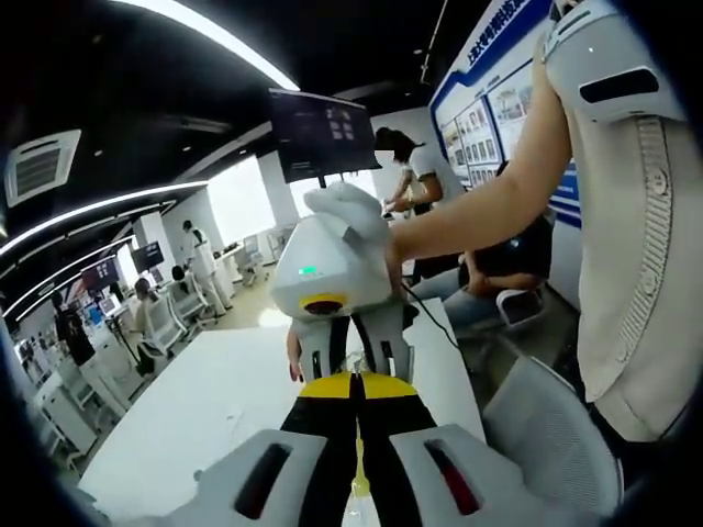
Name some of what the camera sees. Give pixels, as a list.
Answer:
- person (648, 220)

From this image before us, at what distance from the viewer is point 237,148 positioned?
3896 mm

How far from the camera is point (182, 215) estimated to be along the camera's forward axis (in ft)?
16.213

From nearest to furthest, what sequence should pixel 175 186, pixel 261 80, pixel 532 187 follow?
1. pixel 532 187
2. pixel 261 80
3. pixel 175 186

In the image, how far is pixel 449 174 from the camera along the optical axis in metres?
1.364

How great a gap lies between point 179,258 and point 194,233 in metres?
3.362

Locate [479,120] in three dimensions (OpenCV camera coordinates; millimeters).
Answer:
(1393, -1625, 1996)

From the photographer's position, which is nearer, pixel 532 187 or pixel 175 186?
pixel 532 187

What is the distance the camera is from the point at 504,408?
279mm

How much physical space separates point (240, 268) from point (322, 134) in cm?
433.3

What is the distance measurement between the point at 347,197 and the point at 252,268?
15.975ft

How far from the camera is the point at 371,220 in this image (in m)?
0.132

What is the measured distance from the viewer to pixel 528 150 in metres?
0.188

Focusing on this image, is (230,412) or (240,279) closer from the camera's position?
(230,412)

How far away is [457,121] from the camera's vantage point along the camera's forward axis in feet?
8.710

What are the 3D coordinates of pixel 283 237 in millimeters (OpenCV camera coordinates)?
(-1600, -572, 4947)

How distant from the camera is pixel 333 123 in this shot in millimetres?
819

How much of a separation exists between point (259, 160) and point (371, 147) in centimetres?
468.7
